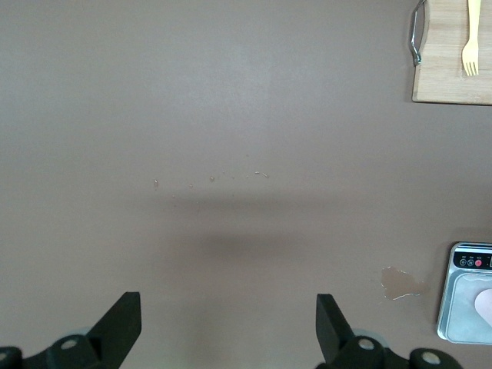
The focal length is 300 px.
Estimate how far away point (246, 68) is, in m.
0.51
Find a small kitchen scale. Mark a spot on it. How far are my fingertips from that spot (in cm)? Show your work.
Where the fingertips would meet: pixel (229, 300), depth ≈ 16.4 cm
Small kitchen scale: pixel (465, 314), depth ≈ 55.9 cm
Ahead = object depth - fingertip depth = 55.9 - 16.4 = 39.5 cm
Right of the fingertips ≈ 42.1 cm
Down from the fingertips ≈ 17.8 cm
Distance = √(ahead² + right² + down²) = √(39.5² + 42.1² + 17.8²) = 60.4 cm
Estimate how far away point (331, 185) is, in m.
0.55
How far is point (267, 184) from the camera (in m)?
0.55
